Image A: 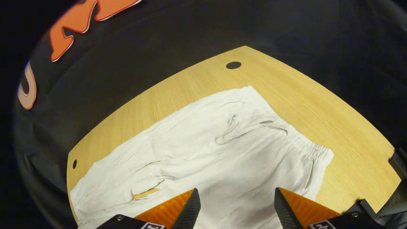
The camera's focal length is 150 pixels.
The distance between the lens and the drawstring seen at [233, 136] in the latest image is 32.4 cm.
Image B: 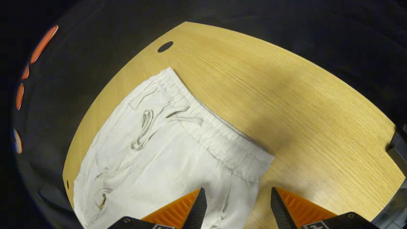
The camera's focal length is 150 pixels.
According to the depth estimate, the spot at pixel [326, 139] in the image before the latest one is 23.3 cm from the camera.
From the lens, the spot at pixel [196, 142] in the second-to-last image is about 34.9 cm away.
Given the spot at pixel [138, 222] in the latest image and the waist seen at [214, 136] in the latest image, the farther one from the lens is the waist seen at [214, 136] in the latest image.
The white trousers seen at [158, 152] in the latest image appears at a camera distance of 23.4 cm.
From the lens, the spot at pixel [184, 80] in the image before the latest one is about 56.0 cm away.
